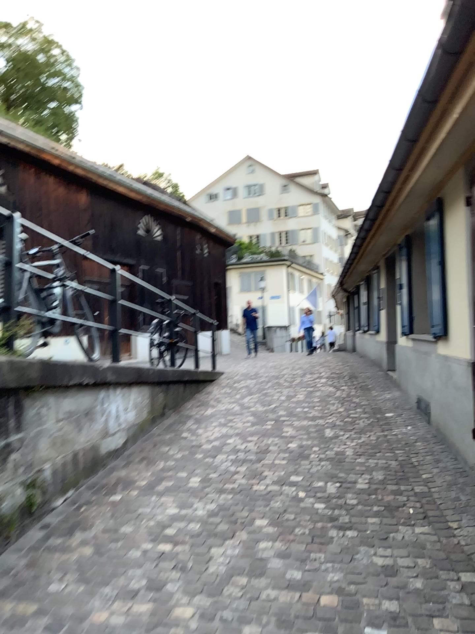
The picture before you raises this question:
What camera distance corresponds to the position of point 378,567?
9.06 feet

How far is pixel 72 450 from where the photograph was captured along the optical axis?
4.00 m

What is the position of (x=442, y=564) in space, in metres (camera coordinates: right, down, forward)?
(1.09, 1.34, 2.78)

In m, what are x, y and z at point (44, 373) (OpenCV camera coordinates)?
(-1.30, 0.43, 3.56)

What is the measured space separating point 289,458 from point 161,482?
1174 millimetres

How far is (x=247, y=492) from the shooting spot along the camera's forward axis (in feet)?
12.5

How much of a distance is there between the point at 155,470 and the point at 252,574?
5.99 feet

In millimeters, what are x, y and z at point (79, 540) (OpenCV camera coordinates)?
(-935, 1364, 3133)

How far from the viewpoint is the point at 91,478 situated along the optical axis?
14.0ft

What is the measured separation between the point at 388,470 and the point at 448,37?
307cm

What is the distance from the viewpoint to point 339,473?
13.7 ft

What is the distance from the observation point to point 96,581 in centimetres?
268

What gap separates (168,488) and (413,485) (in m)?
1.81

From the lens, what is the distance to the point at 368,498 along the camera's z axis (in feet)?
12.0

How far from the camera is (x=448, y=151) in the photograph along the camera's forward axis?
3764 mm

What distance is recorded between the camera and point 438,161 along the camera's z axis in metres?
4.00
